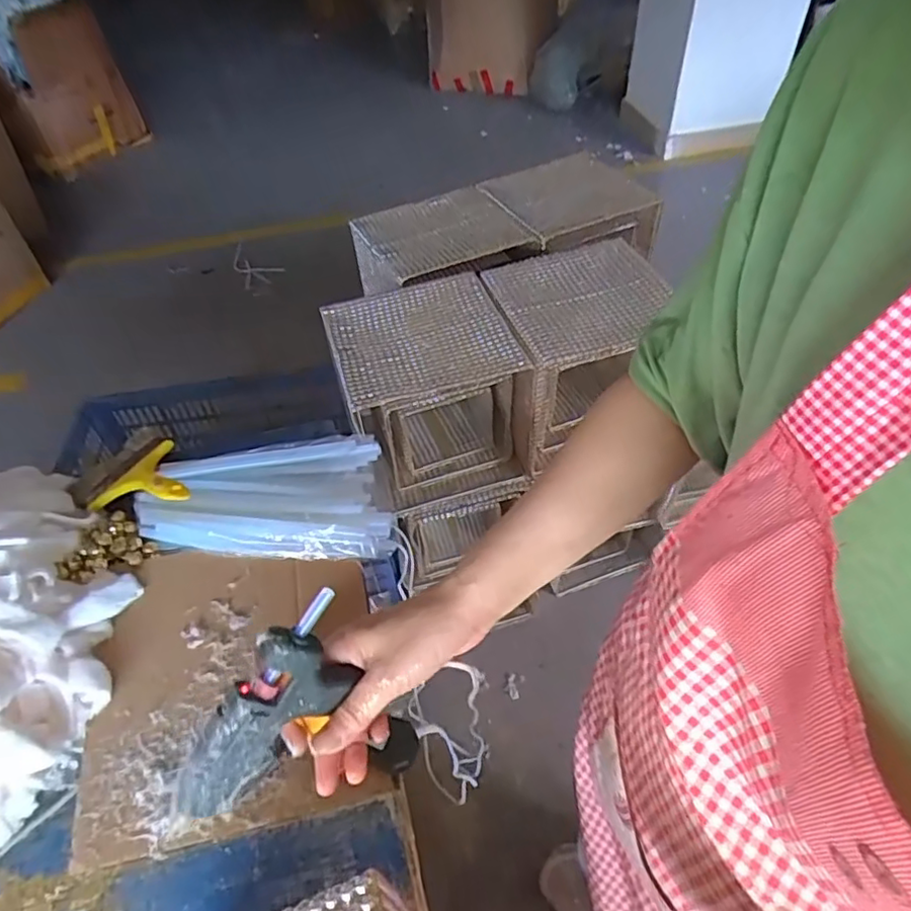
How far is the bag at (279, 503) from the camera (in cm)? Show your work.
Edges: (134, 515), (393, 515)
Actual span ~ 34.9 cm
Span in the image = 393 - 134 = 259 px
Focal length ~ 620 px
Depth = focal length * actual span / span in the image = 620 * 34.9 / 259 = 83.5 cm
